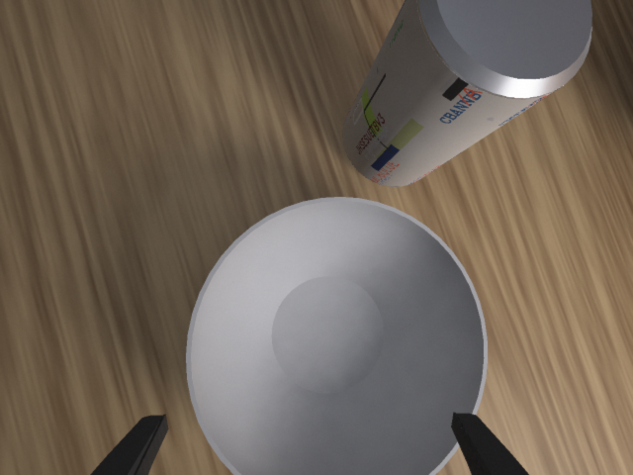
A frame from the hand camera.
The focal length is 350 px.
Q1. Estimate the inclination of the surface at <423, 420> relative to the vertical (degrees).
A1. 37°.

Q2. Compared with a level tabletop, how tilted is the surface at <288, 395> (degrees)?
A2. 33°.

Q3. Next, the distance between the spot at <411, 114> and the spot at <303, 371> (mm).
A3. 152 millimetres.

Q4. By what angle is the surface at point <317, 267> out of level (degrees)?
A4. 33°.

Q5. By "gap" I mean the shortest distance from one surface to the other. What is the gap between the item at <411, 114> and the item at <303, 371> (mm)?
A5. 26 millimetres.

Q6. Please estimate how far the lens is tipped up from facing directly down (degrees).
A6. 11°.

